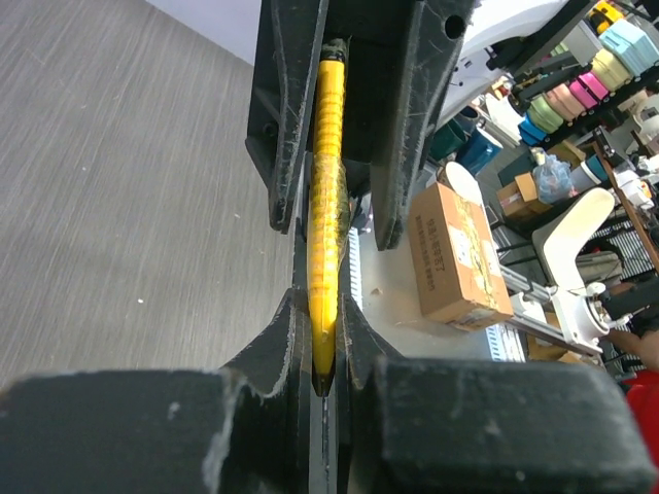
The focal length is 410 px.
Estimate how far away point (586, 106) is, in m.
3.80
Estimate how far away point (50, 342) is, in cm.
37.3
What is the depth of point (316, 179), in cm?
12.8
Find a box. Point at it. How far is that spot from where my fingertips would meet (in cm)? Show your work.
Where the fingertips would meet: at (321, 298), depth ≈ 14.9 cm
Box: at (463, 292), depth ≈ 66.5 cm
Ahead = object depth − fingertip depth = 66.5 − 14.9 = 51.6 cm
Right of the fingertips ≈ 22.3 cm
Down from the fingertips ≈ 5.4 cm
Total distance = √(ahead² + right² + down²) = √(51.6² + 22.3² + 5.4²) = 56.5 cm
